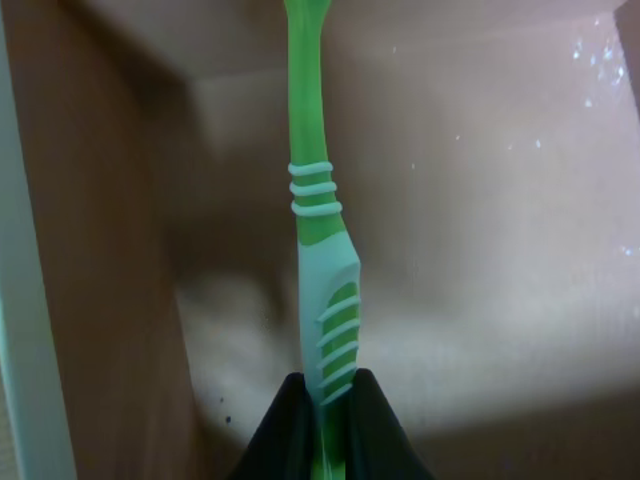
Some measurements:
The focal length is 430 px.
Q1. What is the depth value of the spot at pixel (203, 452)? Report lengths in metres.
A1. 0.149 m

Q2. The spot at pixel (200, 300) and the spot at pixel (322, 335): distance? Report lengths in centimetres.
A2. 8.0 cm

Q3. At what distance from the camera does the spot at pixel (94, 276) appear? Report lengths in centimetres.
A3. 9.0 cm

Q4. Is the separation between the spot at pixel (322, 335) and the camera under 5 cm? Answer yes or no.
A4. no

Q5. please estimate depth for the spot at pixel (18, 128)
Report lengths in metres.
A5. 0.070 m

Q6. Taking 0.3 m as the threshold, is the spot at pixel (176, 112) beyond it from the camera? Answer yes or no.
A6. no

